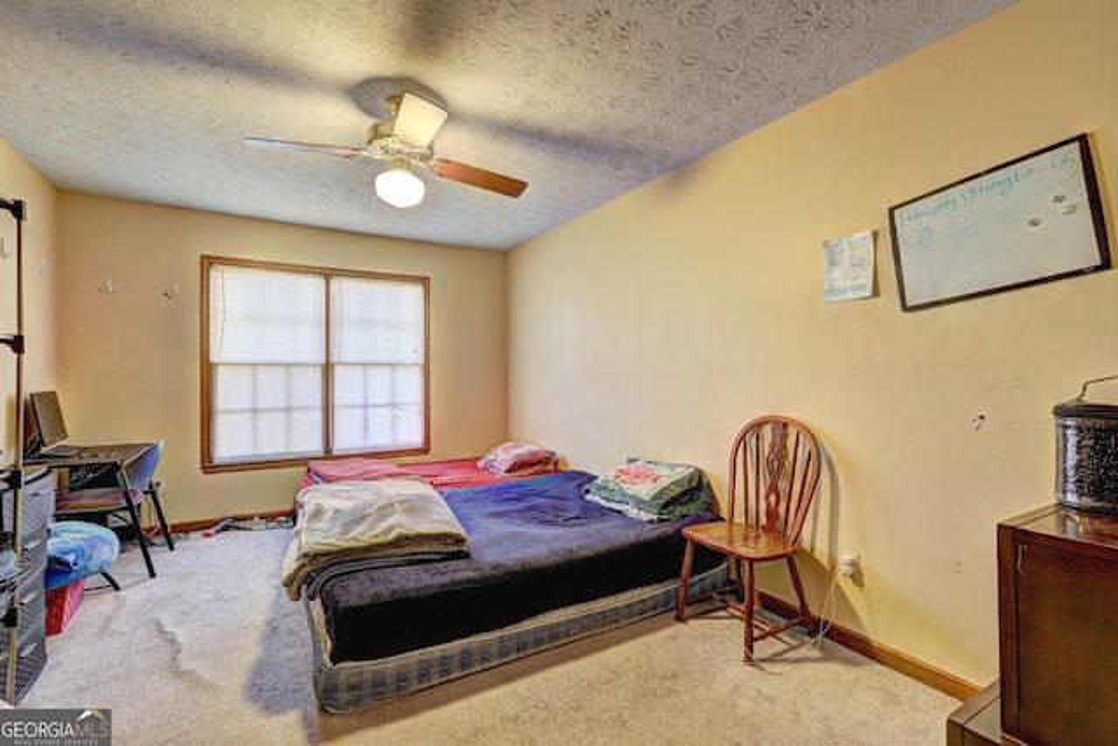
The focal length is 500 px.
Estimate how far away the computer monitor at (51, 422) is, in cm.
315.2
